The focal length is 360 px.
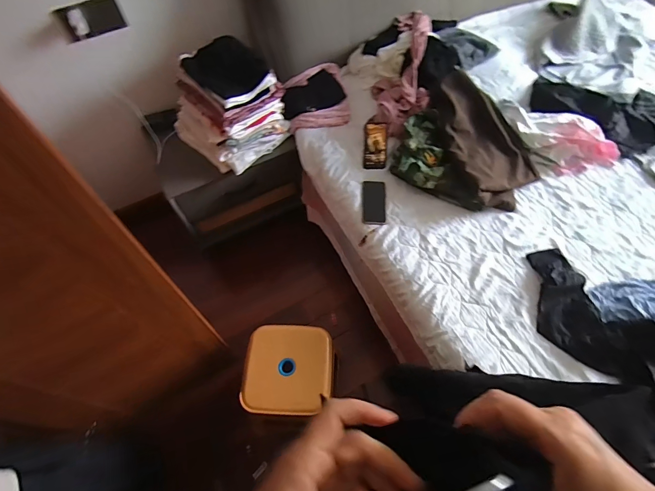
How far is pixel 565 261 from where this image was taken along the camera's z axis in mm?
1023

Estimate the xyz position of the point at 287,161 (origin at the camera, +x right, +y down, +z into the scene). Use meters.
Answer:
(-0.168, -0.349, 1.483)

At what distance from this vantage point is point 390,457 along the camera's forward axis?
250 mm

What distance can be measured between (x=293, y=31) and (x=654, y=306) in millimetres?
1310

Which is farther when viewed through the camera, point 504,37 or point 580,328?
point 504,37

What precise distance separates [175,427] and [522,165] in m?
1.459

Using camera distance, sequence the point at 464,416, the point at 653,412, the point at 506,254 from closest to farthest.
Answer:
the point at 464,416 → the point at 653,412 → the point at 506,254

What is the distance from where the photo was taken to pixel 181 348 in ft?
3.379

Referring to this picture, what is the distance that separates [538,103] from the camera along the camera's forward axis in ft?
4.307

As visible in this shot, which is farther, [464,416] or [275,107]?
[275,107]

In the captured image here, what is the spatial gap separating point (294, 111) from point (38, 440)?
1.240 m

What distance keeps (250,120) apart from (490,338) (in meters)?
0.972

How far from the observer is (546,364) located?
0.873 meters

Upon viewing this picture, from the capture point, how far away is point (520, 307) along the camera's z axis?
94.7cm

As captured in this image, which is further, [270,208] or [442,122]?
[270,208]

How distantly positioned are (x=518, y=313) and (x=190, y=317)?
852 mm

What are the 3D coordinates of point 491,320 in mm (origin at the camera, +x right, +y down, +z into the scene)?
(428, 198, 932)

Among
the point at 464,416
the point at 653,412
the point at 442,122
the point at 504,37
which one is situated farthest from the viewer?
the point at 504,37

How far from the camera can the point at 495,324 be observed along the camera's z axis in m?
0.927

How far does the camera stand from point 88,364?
85.0 cm

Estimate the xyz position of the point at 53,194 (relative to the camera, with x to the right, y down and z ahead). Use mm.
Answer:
(-369, -69, 480)

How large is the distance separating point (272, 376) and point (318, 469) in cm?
83.0

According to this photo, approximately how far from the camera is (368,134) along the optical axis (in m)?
1.235
